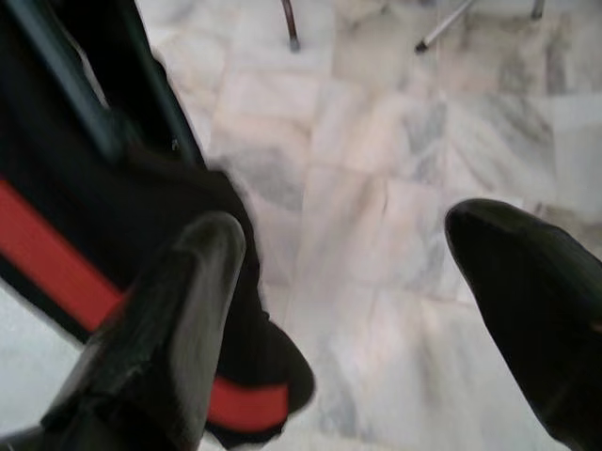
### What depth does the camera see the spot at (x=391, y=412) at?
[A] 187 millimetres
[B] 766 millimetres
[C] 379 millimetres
[B]

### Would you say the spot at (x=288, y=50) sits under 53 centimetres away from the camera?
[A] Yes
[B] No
[B]

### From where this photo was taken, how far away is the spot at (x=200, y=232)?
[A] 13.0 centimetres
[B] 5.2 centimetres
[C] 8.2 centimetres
[C]

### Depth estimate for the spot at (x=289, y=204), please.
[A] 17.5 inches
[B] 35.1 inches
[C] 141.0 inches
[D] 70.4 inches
[B]

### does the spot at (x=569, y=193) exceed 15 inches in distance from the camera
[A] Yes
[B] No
[A]

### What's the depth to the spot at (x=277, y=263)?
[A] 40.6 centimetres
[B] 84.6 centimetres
[B]

